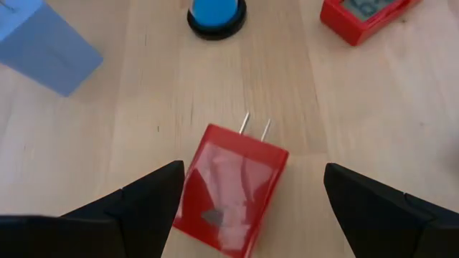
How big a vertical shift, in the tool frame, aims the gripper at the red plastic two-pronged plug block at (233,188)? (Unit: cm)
I'd say 0.8 centimeters down.

